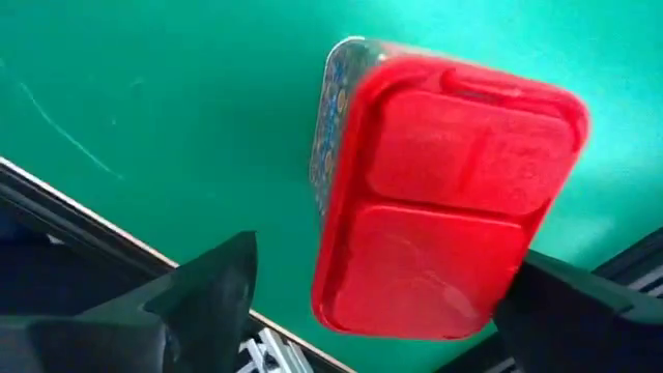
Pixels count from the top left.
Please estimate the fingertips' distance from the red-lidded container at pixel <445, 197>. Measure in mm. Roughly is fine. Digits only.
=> 45
